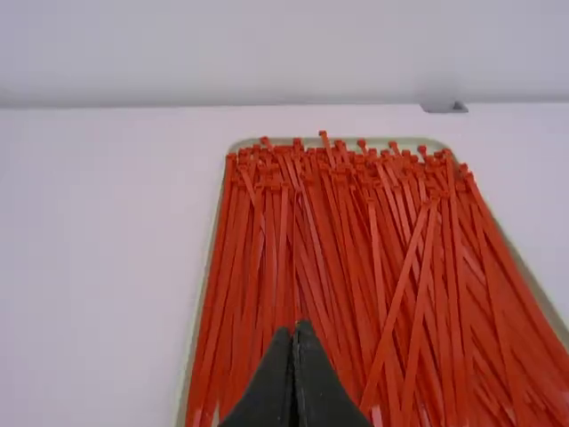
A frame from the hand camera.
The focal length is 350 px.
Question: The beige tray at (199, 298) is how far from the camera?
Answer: 261 millimeters

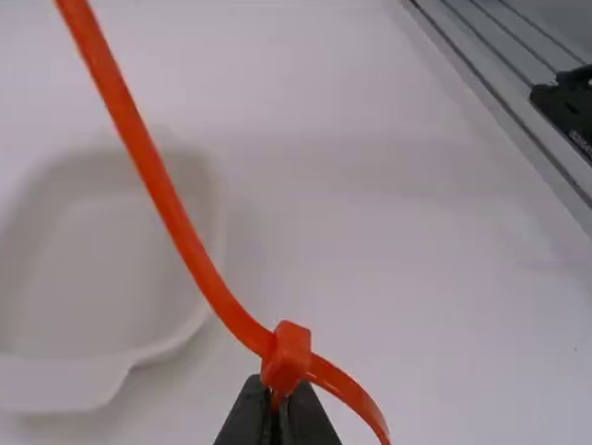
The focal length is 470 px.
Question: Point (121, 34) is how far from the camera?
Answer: 625 millimeters

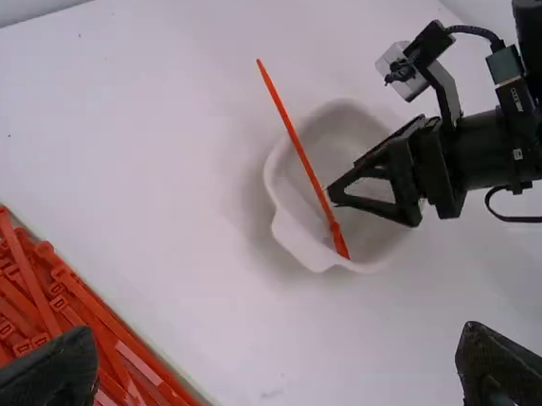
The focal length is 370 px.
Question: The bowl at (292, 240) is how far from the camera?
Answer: 293 millimeters

